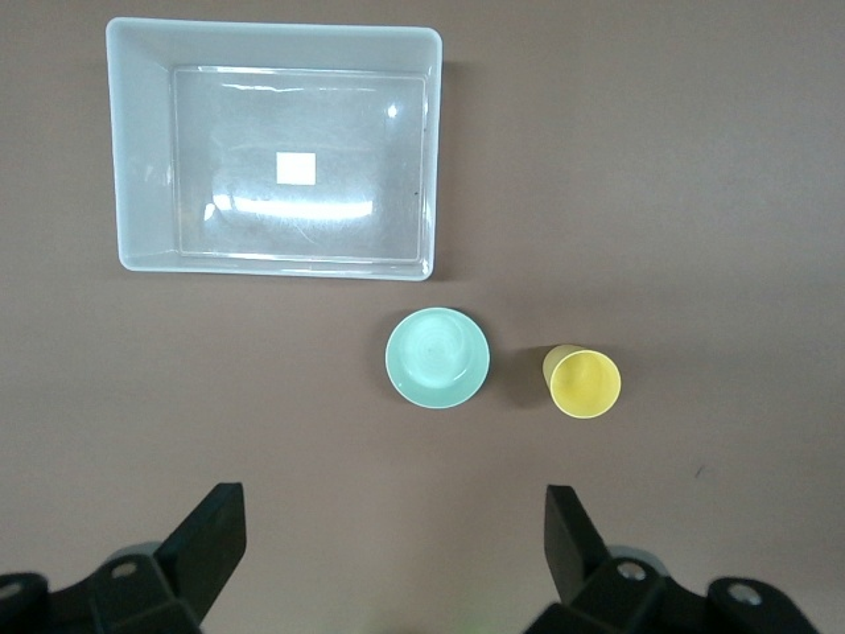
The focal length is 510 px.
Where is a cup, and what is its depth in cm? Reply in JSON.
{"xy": [581, 381], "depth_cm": 60.4}
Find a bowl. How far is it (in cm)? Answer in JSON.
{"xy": [436, 358], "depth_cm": 63.1}
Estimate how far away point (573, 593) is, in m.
0.116
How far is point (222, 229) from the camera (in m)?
0.605
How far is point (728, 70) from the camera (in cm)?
57.9
